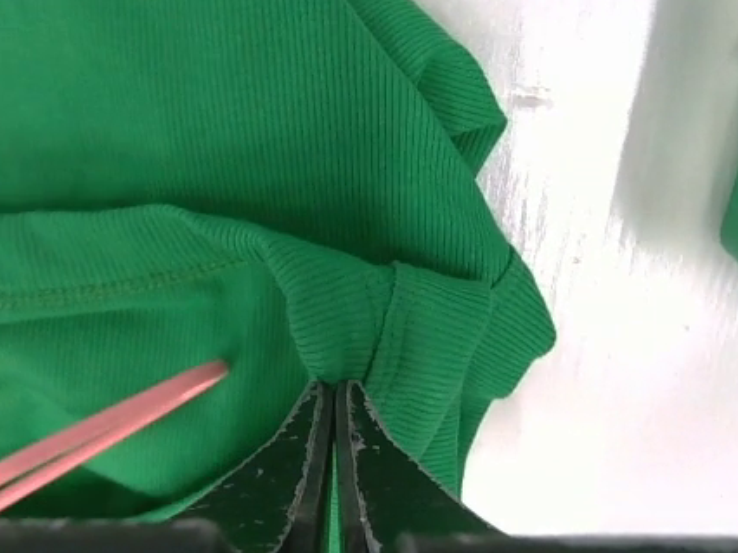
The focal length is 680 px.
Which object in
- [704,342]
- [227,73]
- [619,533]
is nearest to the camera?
[227,73]

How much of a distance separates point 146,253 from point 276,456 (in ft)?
0.262

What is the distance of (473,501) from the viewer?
21.8 centimetres

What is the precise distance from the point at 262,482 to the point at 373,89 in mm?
93

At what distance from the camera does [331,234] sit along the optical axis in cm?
16.2

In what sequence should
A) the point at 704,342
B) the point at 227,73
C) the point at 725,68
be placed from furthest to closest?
the point at 704,342 → the point at 725,68 → the point at 227,73

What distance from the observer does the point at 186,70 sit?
0.500ft

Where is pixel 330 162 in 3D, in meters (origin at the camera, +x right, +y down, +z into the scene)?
(-0.009, -0.026, 0.156)

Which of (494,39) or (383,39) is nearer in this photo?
(383,39)

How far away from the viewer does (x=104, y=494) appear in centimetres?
20.1

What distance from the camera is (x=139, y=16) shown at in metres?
0.151

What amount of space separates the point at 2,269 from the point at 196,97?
0.063 m

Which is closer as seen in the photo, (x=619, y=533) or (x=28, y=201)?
(x=28, y=201)

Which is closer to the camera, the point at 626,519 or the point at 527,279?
the point at 527,279

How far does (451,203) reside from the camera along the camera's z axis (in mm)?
157

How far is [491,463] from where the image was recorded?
8.41 inches

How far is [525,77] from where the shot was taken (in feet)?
0.584

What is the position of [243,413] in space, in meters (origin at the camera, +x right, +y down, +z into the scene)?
(-0.034, 0.037, 0.179)

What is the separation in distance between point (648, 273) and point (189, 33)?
0.136 meters

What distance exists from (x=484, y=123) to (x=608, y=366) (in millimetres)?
86

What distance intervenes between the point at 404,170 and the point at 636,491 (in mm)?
134

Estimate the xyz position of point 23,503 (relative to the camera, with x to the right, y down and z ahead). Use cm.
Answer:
(-10.6, 7.0, 20.2)

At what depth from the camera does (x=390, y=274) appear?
15.1cm
